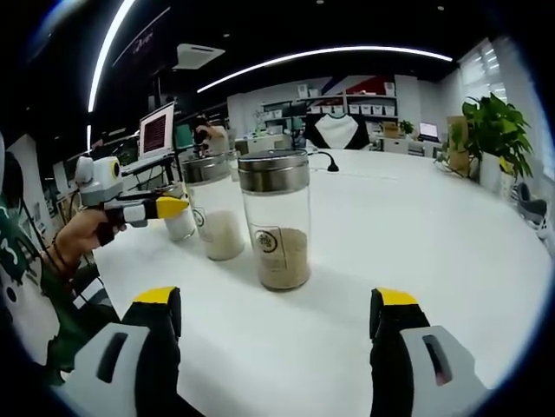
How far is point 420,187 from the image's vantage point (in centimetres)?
36.5

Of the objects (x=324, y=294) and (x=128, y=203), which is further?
(x=128, y=203)

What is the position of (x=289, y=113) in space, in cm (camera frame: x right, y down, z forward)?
(29.0, -209.8, 366.3)

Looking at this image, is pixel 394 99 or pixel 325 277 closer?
pixel 325 277

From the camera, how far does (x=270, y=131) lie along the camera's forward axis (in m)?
4.627

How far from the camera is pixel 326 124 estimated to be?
1.203 meters

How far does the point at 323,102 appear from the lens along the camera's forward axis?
439.0cm

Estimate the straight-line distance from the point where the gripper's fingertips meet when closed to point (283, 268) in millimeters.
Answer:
23

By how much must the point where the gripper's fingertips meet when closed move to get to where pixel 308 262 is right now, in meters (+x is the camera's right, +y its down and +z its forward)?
(0.019, -0.005, 0.036)

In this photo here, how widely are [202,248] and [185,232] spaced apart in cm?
4.7

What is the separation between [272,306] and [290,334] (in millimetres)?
34

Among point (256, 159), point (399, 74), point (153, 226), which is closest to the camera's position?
point (256, 159)

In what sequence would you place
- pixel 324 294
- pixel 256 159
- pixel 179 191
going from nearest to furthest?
pixel 256 159 < pixel 324 294 < pixel 179 191

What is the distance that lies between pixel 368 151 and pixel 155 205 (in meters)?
1.030

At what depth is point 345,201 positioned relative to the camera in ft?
1.089

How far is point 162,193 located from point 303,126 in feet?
13.526

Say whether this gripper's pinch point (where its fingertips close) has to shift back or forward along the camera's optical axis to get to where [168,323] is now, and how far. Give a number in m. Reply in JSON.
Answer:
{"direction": "back", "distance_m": 0.068}

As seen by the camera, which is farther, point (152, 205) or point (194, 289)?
point (152, 205)

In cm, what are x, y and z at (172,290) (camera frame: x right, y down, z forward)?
(-6.0, 4.8, 8.6)

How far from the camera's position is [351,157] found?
2.440 ft

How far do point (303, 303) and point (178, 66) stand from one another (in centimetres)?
379.9

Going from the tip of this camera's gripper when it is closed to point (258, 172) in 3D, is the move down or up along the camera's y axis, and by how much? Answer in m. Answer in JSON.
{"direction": "up", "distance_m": 0.079}

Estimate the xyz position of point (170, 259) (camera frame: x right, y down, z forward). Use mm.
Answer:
(-147, 71, 217)

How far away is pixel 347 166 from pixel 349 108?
456.0cm

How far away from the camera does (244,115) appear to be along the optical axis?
18.529 ft

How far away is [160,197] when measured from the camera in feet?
0.714

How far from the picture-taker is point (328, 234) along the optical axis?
239 millimetres
